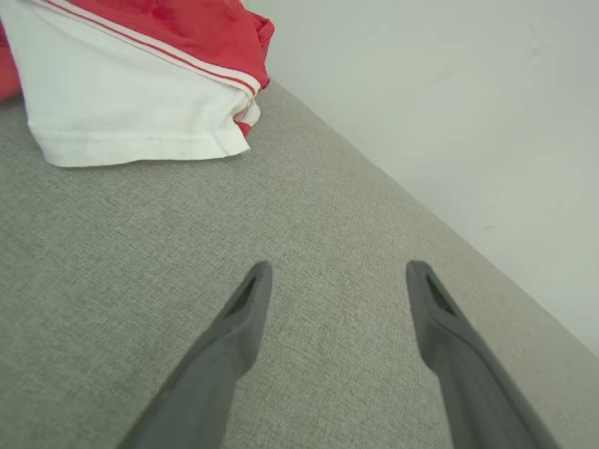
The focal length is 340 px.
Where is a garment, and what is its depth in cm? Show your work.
Location: (139, 94)
Edges: (21, 83), (267, 83)
Apparent span = 267 - 21 = 246 px
Actual span ≈ 14.1 cm
Distance from the camera = focal length * actual span / apparent span = 340 * 14.1 / 246 = 19.5 cm
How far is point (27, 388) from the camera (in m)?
0.116
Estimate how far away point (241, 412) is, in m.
0.148
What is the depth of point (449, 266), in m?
0.339
